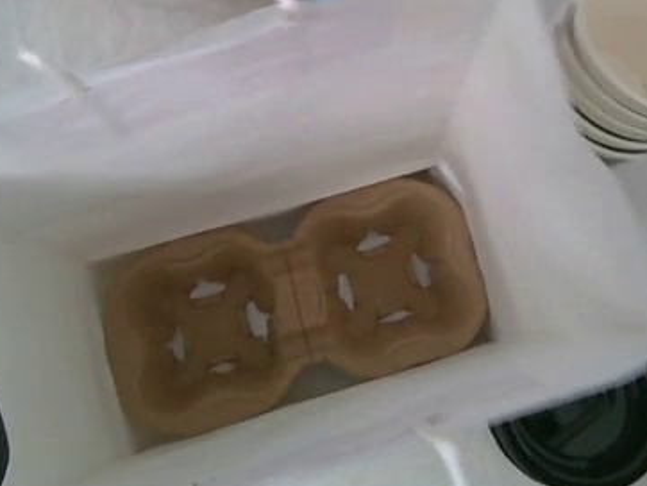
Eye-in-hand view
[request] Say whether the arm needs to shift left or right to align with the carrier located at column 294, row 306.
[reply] Left.
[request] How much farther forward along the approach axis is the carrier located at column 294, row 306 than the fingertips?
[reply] 9.9 in.
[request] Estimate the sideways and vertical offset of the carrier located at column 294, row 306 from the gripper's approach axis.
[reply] 1.1 in to the left; 7.0 in down.
